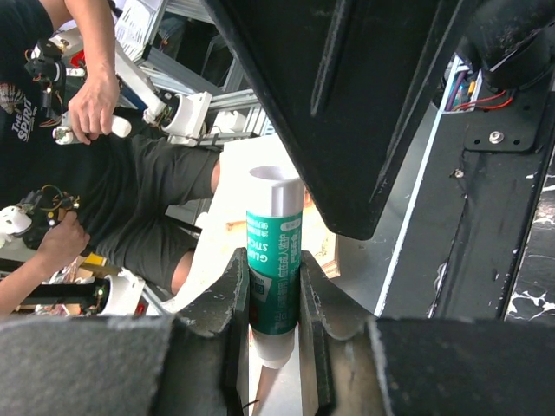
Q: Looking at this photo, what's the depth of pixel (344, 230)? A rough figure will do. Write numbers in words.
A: Nine centimetres
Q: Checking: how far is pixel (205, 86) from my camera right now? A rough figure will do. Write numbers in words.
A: Two hundred ten centimetres
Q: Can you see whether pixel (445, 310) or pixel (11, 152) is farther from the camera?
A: Pixel (11, 152)
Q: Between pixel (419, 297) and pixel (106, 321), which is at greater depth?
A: Pixel (419, 297)
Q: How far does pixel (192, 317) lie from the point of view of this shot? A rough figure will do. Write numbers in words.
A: Eight centimetres
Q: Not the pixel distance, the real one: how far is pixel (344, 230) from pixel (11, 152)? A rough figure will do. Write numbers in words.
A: Eighty-eight centimetres
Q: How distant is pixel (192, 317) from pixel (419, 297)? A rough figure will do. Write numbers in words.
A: Thirty-seven centimetres
